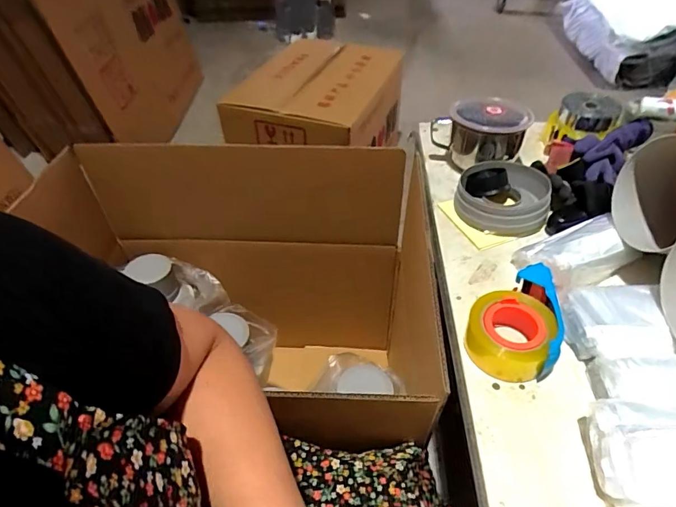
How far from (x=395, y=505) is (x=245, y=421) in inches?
8.25

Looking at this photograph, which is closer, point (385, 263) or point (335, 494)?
point (335, 494)

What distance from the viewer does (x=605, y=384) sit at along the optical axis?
511mm

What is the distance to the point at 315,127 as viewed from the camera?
1.37 metres

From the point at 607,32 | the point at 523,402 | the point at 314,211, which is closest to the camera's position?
the point at 523,402

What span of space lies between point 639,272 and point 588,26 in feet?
6.54

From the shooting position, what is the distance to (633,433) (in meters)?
0.43

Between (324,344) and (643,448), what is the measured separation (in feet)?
2.88

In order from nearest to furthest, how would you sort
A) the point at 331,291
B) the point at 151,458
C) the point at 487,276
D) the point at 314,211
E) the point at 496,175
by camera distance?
the point at 151,458 < the point at 487,276 < the point at 496,175 < the point at 314,211 < the point at 331,291

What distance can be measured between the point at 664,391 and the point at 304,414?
39.6cm

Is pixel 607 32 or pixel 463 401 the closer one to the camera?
pixel 463 401

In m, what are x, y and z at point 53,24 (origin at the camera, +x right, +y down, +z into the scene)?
(-1.081, -0.869, 1.672)

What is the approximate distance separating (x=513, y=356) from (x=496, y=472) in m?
0.13

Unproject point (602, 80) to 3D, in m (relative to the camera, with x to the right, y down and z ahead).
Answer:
(1.277, -0.837, 2.129)

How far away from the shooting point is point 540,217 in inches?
28.11

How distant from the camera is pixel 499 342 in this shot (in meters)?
0.55

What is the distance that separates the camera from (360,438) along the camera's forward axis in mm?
534

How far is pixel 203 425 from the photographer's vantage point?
34.0 cm

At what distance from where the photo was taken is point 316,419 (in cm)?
50.5

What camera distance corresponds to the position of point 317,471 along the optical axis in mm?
476

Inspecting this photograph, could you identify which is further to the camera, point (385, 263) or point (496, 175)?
point (385, 263)

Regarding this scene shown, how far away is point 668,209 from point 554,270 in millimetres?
225

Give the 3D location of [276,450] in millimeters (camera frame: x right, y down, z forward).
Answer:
(-49, 157, 351)
